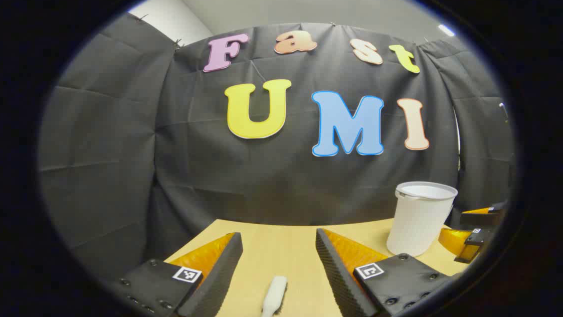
The spot at pixel (350, 138) has a depth from the camera of seventy-six centimetres.
In camera coordinates, the spot at pixel (368, 263) has a depth of eight centimetres.
Seen from the camera, the spot at pixel (376, 215) lies at a depth of seventy-four centimetres.
